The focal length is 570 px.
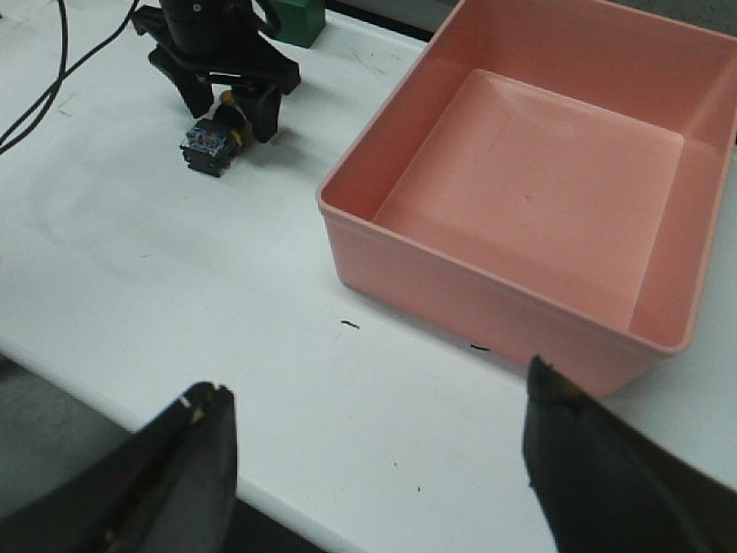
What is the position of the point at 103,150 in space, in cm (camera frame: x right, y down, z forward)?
(-24.2, -10.4, 52.7)

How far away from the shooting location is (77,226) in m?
0.478

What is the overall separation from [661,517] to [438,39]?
0.452m

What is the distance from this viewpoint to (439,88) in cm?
51.4

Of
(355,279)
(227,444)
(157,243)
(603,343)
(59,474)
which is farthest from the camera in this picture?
(59,474)

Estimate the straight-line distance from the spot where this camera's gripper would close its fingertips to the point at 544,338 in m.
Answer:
0.269

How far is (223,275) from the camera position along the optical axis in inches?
17.87

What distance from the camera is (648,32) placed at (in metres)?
0.488

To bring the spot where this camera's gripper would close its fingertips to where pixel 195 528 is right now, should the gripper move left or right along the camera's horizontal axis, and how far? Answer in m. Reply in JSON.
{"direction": "left", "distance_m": 0.031}

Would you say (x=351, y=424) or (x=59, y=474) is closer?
(x=351, y=424)

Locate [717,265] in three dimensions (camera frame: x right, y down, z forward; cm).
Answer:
(28.6, 0.2, 46.4)

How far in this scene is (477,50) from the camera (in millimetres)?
566

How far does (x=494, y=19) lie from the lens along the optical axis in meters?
0.539

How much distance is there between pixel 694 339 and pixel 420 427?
0.219 meters

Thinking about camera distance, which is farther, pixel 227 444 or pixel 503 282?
pixel 503 282

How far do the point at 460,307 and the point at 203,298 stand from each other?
7.82 inches

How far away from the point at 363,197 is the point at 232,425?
1.122 feet

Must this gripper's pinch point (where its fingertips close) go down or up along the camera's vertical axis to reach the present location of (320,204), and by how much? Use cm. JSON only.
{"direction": "up", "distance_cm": 7.0}

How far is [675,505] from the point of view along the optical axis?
0.068 meters

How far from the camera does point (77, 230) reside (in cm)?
47.6

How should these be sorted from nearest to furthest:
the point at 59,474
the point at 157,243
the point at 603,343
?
1. the point at 603,343
2. the point at 157,243
3. the point at 59,474

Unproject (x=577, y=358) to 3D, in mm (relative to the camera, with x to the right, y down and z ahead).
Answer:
(135, 61, 362)

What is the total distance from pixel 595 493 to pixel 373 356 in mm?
335

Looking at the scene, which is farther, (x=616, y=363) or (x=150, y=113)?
(x=150, y=113)

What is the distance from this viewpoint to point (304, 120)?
1.822 ft

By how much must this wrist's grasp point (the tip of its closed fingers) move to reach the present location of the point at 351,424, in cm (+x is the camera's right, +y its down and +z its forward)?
(-1.2, 7.8, 27.1)

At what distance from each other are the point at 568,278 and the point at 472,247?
78 mm
